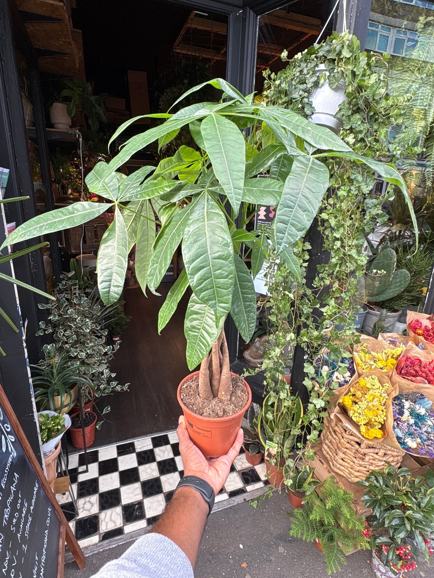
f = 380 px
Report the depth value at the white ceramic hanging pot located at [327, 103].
108.4 cm
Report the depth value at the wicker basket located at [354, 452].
133.1 cm
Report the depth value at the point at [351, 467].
135.1 cm
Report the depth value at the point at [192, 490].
97.7 cm
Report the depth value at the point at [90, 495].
152.1 cm
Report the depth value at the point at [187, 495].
96.4 cm
